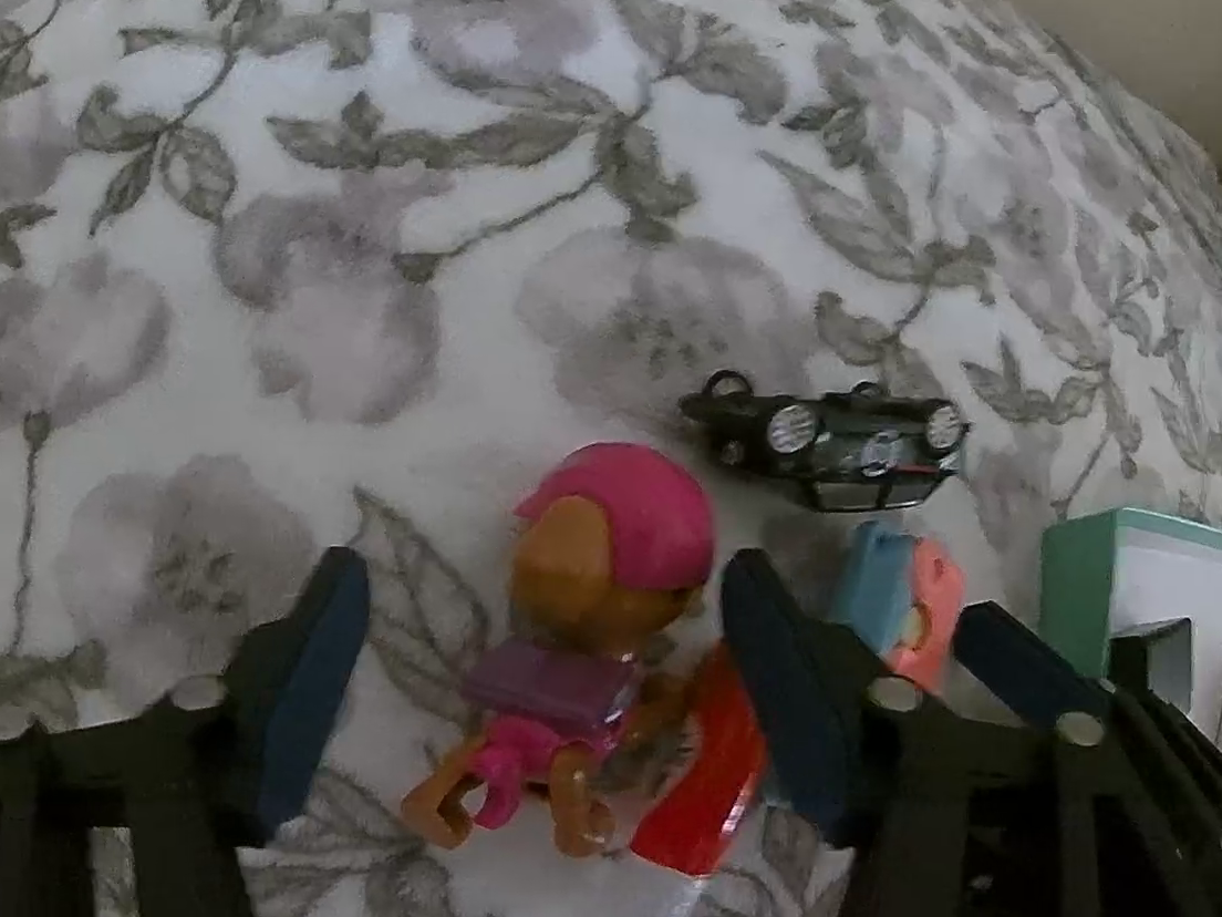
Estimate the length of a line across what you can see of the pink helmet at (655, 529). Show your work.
Physical size ≈ 3.4 cm
Edges: (560, 464), (711, 567)
Size in pixels = sqrt((711 - 560)^2 + (567 - 464)^2) = 183 px
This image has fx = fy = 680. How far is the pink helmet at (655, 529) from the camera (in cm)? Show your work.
Distance = focal length * physical size / size in pixels = 680 * 3.4 / 183 = 12.6 cm
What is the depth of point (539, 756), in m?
0.10
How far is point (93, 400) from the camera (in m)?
0.14
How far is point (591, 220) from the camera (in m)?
0.17
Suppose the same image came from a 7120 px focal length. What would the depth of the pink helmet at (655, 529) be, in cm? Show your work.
Distance = focal length * physical size / size in pixels = 7120 * 3.4 / 183 = 132.3 cm
